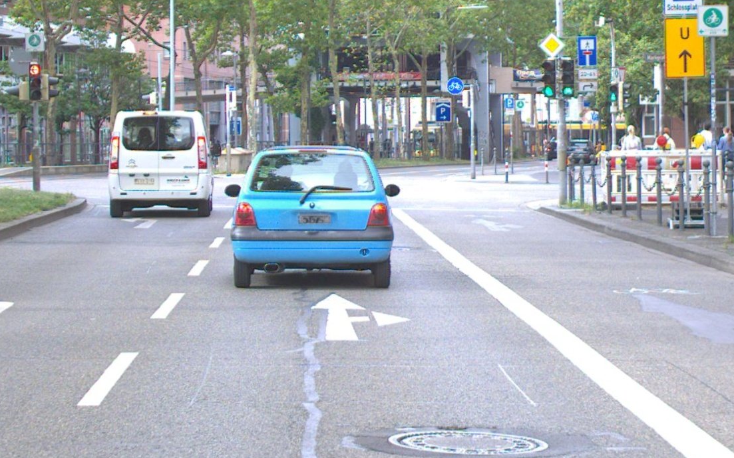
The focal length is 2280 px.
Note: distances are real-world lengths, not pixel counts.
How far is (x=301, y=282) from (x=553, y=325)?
492 centimetres

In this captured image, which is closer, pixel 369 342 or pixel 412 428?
pixel 412 428

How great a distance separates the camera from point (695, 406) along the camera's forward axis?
1267 cm

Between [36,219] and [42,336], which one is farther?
[36,219]

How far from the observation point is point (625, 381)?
13789 mm

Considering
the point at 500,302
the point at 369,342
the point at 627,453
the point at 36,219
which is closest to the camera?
the point at 627,453

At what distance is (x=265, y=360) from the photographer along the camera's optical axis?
14.8 metres

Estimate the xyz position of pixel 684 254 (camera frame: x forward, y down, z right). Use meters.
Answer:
(27.61, 0.30, 3.85)

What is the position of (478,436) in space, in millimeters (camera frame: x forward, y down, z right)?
(11353, 1025, 551)

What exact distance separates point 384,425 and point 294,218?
980 centimetres

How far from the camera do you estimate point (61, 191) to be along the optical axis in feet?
136

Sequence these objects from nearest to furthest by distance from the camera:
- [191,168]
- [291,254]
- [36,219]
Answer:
[291,254]
[36,219]
[191,168]

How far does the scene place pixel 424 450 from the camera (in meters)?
10.9

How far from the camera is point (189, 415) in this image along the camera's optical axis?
12039mm

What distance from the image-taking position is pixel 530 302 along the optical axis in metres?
19.5

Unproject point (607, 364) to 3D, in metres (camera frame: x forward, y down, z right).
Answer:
(14.74, 0.87, 1.56)

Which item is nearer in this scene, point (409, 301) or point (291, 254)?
point (409, 301)

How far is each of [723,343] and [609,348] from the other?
39.2 inches

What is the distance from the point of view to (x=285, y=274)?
75.9 ft

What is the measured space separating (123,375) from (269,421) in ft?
7.38

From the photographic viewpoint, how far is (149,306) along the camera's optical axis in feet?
62.1

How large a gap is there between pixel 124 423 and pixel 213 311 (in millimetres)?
6845

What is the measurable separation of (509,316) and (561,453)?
757 cm
